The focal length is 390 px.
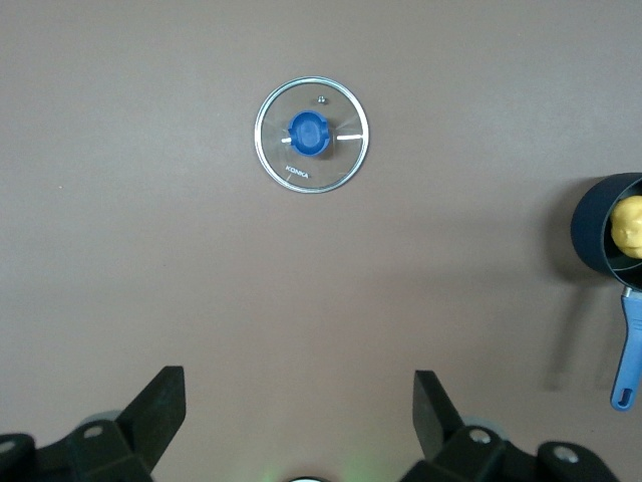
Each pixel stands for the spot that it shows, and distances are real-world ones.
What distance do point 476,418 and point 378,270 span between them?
31.5cm

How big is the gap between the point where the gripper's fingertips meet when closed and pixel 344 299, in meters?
0.478

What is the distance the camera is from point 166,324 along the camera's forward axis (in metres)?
0.659

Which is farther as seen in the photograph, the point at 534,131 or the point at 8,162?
the point at 8,162

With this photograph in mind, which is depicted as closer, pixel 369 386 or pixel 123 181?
pixel 123 181

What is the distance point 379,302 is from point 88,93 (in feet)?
1.846

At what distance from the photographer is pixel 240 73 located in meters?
0.583

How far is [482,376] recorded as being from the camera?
0.653 metres

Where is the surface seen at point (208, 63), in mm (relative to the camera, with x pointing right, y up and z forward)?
(-175, 273, 582)

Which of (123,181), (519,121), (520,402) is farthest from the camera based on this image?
(520,402)

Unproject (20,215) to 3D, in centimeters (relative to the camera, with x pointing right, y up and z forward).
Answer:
(-50.0, 4.9, 63.5)

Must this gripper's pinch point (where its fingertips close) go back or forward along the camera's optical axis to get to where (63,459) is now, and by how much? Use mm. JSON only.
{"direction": "back", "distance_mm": 65}

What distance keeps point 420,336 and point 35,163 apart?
68.6cm

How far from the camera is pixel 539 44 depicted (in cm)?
56.0

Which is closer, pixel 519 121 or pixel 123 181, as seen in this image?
pixel 519 121

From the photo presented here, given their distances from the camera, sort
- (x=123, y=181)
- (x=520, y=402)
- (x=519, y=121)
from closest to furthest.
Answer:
(x=519, y=121) < (x=123, y=181) < (x=520, y=402)

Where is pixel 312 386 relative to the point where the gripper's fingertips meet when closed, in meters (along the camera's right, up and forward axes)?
(-0.010, -0.180, 0.504)

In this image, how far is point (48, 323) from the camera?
66.7 cm

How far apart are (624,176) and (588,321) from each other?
0.778 feet

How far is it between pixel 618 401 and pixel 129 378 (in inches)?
30.47

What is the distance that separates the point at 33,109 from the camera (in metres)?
0.603

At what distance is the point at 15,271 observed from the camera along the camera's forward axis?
65.2cm

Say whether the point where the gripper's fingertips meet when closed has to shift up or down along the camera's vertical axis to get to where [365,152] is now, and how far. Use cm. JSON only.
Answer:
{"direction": "up", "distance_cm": 20.4}

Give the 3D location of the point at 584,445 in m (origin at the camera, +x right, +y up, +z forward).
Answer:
(0.451, -0.346, 0.668)

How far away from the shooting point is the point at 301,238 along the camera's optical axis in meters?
0.624

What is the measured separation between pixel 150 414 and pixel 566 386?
72.8 cm

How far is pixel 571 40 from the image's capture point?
557 mm
